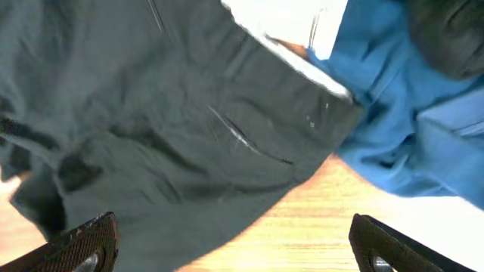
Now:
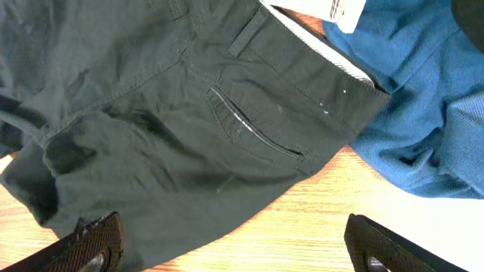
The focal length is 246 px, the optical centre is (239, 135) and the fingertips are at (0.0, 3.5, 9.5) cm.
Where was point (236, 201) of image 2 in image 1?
[236, 209]
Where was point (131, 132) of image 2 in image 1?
[136, 150]
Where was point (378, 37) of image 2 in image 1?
[353, 58]
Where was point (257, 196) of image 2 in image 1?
[255, 204]
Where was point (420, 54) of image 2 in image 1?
[389, 71]
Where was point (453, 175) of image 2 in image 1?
[427, 176]
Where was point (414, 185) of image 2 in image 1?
[394, 186]
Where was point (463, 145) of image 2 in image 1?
[434, 149]
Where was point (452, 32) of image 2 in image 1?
[413, 52]
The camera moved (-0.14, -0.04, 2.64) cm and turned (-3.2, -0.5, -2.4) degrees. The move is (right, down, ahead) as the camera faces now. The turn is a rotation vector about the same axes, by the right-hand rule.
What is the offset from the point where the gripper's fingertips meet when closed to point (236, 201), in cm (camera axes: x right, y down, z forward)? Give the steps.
Match in image 1: (236, 209)
Lens distortion: small
With the camera's turn undone = (236, 209) rotated by (3.2, 0.5, 2.4) degrees = (235, 194)
Disparity in y = 194 − 201 = -7 px, too small to triangulate
Estimated depth ≈ 28.7 cm
Right of the camera = (x − centre x) × depth / focal length = (236 − 239) × 28.7 / 246 = -0.3 cm
Down from the camera = (y − centre y) × depth / focal length = (201 − 135) × 28.7 / 246 = 7.7 cm
From the fingertips = (right, down, depth) − fingertips = (-0.3, 7.7, 28.7) − (0.0, 3.5, 9.5) = (-0.3, 4.2, 19.2) cm
Between the fingers? no
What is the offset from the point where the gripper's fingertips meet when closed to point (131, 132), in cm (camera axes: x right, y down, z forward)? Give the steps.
Match in image 1: (136, 150)
Lens distortion: small
With the camera's turn undone = (136, 150) rotated by (3.2, 0.5, 2.4) degrees = (138, 132)
Disparity in x = 138 − 131 = 7 px, too small to triangulate
Estimated depth ≈ 32.0 cm
Right of the camera = (x − centre x) × depth / focal length = (131 − 239) × 32.0 / 246 = -14.0 cm
Down from the camera = (y − centre y) × depth / focal length = (132 − 135) × 32.0 / 246 = -0.4 cm
From the fingertips = (right, down, depth) − fingertips = (-14.0, -0.4, 32.0) − (0.0, 3.5, 9.5) = (-14.0, -3.9, 22.5) cm
Between the fingers? no
